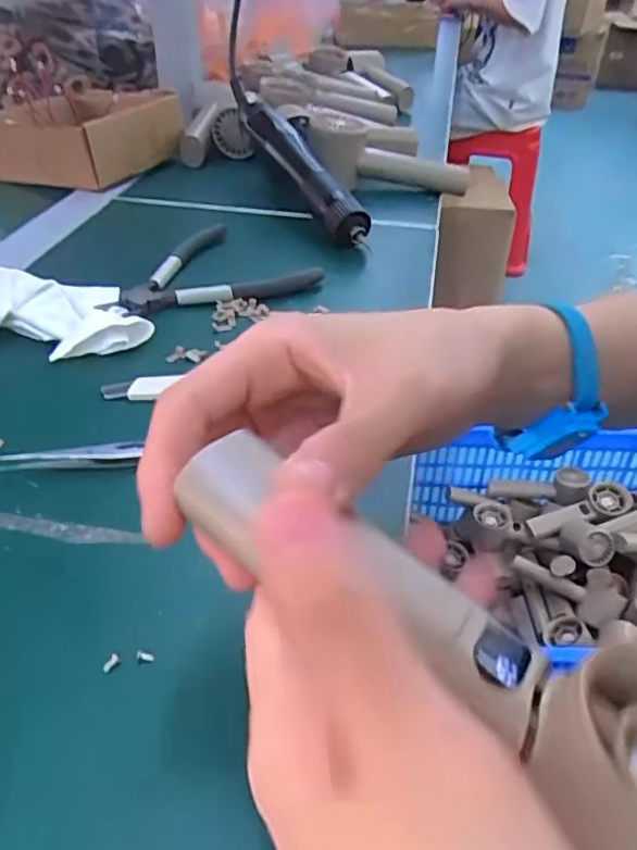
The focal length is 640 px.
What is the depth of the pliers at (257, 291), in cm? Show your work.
Edges: (98, 307), (324, 277)
Physical size across the view ≈ 16.4 cm
Apparent size = sqrt((324 - 98)^2 + (307 - 277)^2) = 228 px
Depth = focal length * physical size / apparent size = 640 * 16.4 / 228 = 46.0 cm
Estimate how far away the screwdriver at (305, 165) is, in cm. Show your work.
Edges: (244, 97), (362, 241)
Physical size across the view ≈ 16.4 cm
Apparent size = sqrt((362 - 244)^2 + (241 - 97)^2) = 186 px
Depth = focal length * physical size / apparent size = 640 * 16.4 / 186 = 56.4 cm
